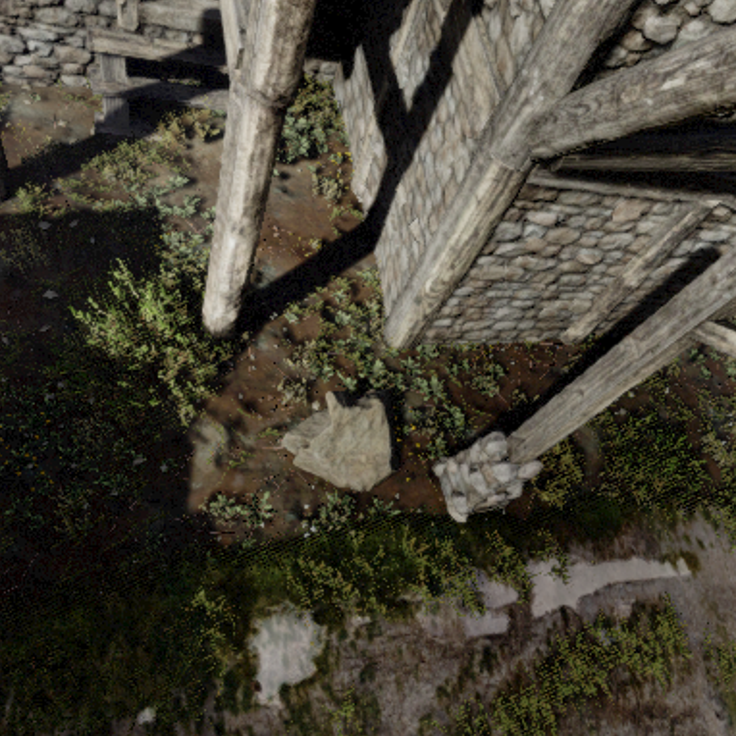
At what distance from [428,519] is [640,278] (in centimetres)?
406

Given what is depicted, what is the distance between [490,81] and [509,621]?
18.1 ft

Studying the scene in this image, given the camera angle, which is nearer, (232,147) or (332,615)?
(232,147)

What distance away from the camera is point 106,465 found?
23.6 feet

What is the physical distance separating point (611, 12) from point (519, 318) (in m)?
4.08

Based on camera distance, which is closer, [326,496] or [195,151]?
[326,496]

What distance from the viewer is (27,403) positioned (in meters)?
7.47

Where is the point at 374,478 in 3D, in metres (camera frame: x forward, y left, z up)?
(7.26, -0.11, -1.35)

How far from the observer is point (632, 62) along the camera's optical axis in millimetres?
5235

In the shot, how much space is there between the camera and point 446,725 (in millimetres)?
5970

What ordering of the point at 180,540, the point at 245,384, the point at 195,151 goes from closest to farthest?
the point at 180,540 → the point at 245,384 → the point at 195,151

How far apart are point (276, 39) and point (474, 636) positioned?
5.78m

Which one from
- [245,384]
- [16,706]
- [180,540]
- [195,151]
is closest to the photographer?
[16,706]

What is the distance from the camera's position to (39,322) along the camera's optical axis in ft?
26.2

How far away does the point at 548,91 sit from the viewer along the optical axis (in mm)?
5281

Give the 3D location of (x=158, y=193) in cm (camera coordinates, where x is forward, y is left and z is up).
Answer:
(928, 276, 229)

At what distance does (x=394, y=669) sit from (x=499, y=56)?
606cm

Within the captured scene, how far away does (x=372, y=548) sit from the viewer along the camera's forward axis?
688 cm

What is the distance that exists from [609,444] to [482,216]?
12.7 feet

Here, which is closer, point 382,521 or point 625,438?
point 382,521

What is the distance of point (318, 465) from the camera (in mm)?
7192

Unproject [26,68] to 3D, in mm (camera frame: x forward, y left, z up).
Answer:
(9990, 4667, 4065)

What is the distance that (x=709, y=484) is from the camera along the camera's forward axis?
27.1ft
